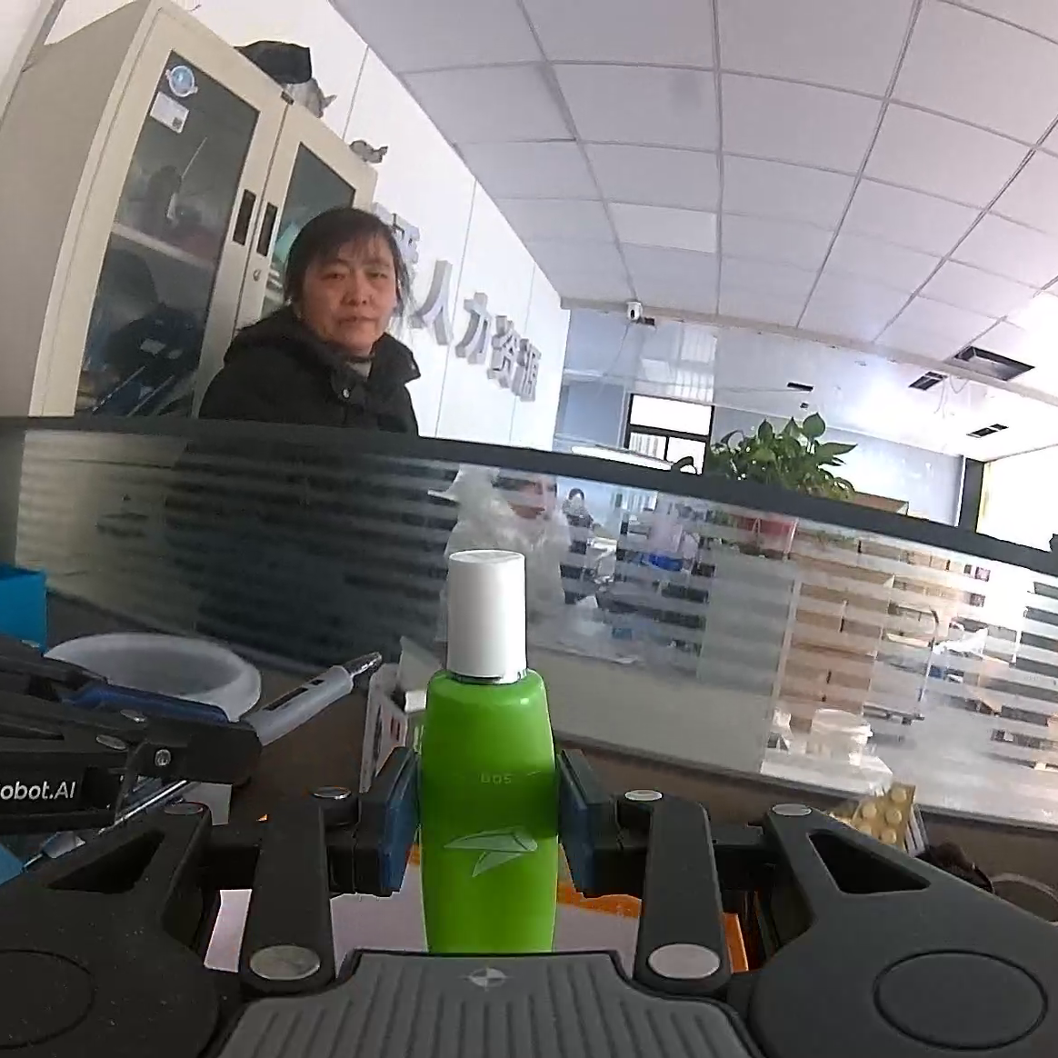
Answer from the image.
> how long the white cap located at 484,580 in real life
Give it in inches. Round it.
1 in
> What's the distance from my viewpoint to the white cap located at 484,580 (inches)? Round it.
5 in
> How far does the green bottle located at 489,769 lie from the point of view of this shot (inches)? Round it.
5 in
